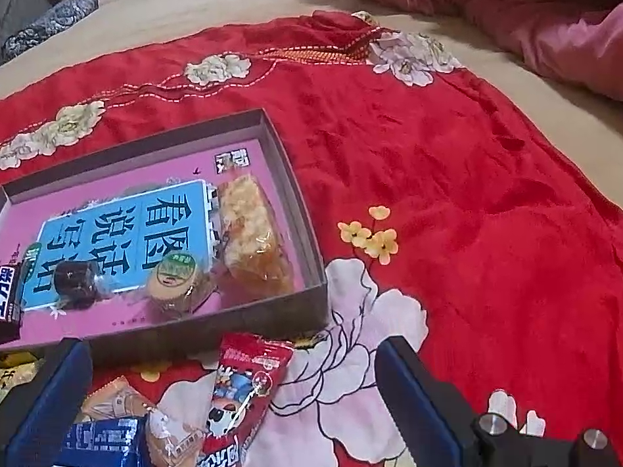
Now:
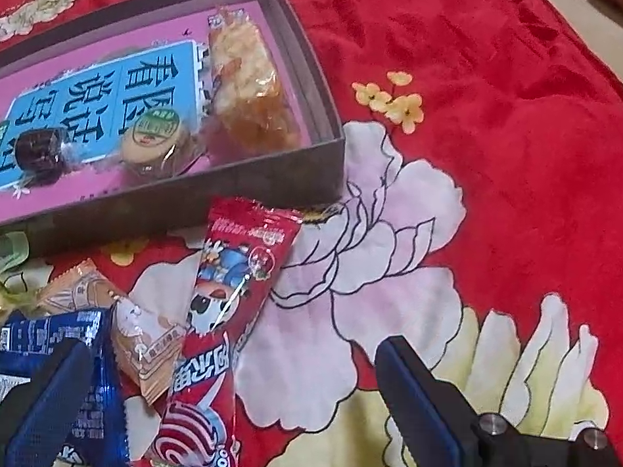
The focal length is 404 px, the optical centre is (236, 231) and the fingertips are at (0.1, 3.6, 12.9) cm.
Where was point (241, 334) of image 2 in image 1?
[247, 436]
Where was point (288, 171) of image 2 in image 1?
[284, 306]
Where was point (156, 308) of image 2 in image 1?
[180, 417]
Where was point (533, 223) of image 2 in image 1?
[489, 333]
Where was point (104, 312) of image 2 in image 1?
[139, 419]
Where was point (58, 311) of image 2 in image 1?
[100, 417]
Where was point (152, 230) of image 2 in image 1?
[174, 353]
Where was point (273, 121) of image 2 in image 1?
[270, 271]
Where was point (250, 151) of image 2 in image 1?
[252, 292]
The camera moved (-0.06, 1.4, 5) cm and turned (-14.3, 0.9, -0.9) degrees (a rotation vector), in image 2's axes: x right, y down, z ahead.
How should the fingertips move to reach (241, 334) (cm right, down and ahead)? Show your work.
Match in image 1: (247, 436)
Lens distortion: too large to triangulate
Depth by eye ≈ 15.2 cm
Right of the camera = (x − centre x) × depth / focal length = (241 − 236) × 15.2 / 404 = 0.2 cm
Down from the camera = (y − centre y) × depth / focal length = (334 − 231) × 15.2 / 404 = 3.9 cm
From the fingertips = (right, down, depth) − fingertips = (0.2, 3.9, 15.2) − (0.1, 3.6, 12.9) = (0.1, 0.3, 2.3) cm
Between the fingers? no
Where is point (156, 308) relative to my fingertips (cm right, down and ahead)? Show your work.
Match in image 1: (180, 417)
Lens distortion: too large to triangulate
Depth by eye ≈ 17.5 cm
Right of the camera = (x − centre x) × depth / focal length = (156 − 236) × 17.5 / 404 = -3.5 cm
Down from the camera = (y − centre y) × depth / focal length = (308 − 231) × 17.5 / 404 = 3.3 cm
From the fingertips = (right, down, depth) − fingertips = (-3.5, 3.3, 17.5) − (0.1, 3.6, 12.9) = (-3.6, -0.3, 4.6) cm
Between the fingers? no
